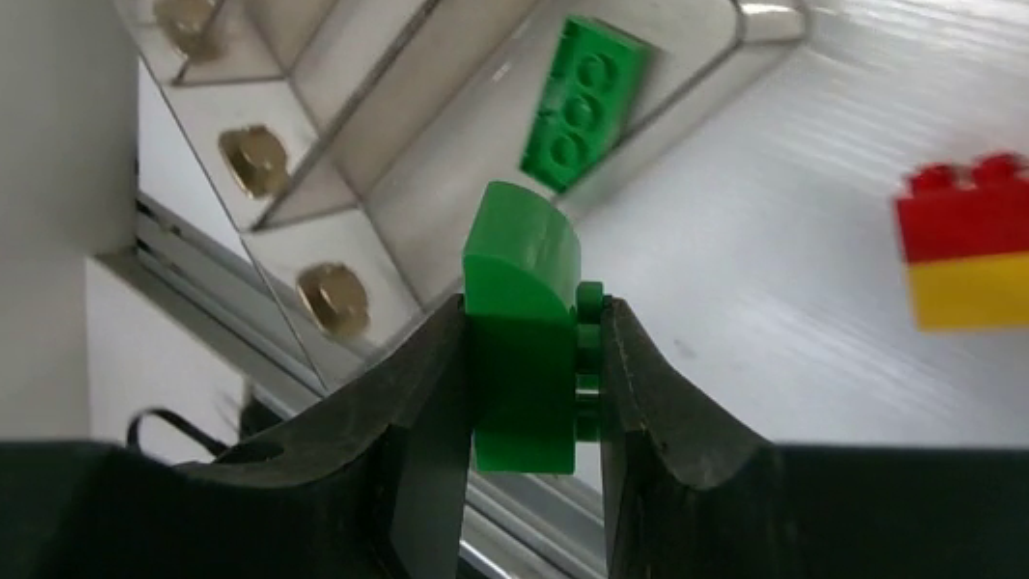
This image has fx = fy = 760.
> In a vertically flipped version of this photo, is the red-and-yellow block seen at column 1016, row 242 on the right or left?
Right.
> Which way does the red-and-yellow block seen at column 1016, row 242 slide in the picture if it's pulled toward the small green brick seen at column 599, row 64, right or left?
Left.
